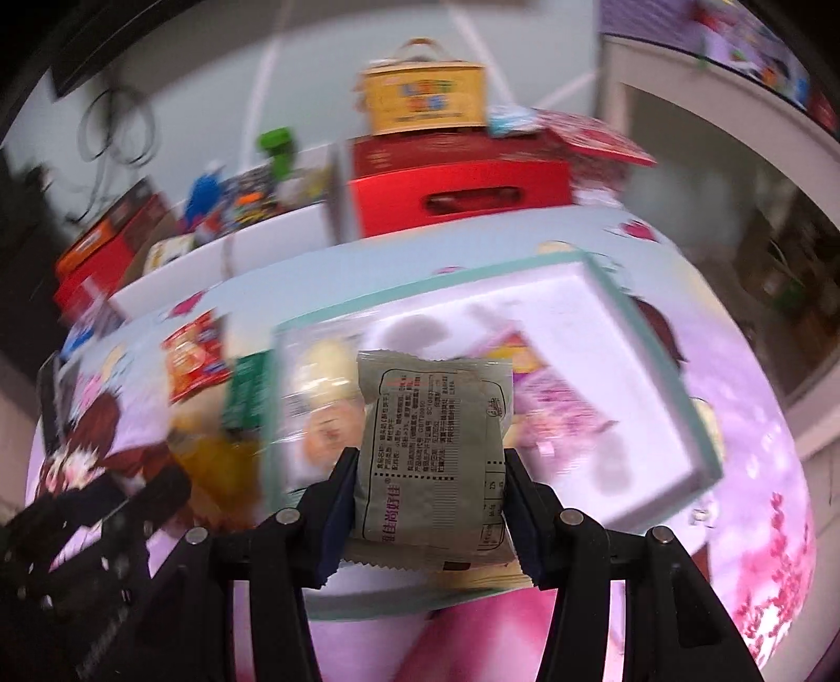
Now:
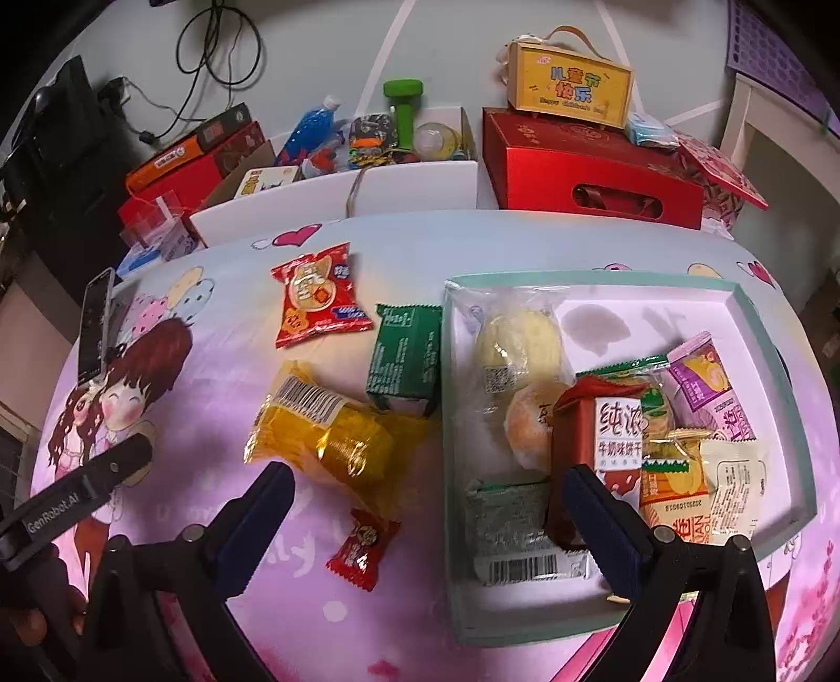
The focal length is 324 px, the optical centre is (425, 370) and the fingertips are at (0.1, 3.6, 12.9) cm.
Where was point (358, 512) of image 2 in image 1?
[224, 523]
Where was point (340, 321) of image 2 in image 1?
[210, 375]
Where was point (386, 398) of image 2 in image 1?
[237, 431]
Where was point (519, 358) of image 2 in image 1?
[311, 384]
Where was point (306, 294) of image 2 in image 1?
[181, 360]
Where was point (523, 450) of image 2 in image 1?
[315, 460]
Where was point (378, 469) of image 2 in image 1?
[231, 488]
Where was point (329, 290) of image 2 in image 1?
[196, 354]
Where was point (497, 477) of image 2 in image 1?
[301, 483]
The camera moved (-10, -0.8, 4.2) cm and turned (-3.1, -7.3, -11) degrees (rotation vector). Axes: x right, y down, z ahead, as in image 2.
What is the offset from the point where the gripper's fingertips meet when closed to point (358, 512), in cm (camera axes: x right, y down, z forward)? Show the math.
Match in image 1: (224, 523)
Lens distortion: too large to triangulate
Depth ~ 16.3 cm
Right of the camera ~ -3.7 cm
Down from the camera ~ 7.8 cm
Offset = (right, down, depth) - fingertips = (-3.7, 7.8, 16.3) - (0.1, 3.6, 12.9) = (-3.8, 4.2, 3.4) cm
Is that point where the fingertips would close? no
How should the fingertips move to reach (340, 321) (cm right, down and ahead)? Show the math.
Match in image 1: (210, 375)
Lens distortion: too large to triangulate
Depth ~ 23.6 cm
Right of the camera ~ -6.4 cm
Down from the camera ~ -3.7 cm
Offset = (right, down, depth) - fingertips = (-6.4, -3.7, 23.6) - (0.1, 3.6, 12.9) = (-6.5, -7.3, 10.7) cm
Is that point where the fingertips would close? no
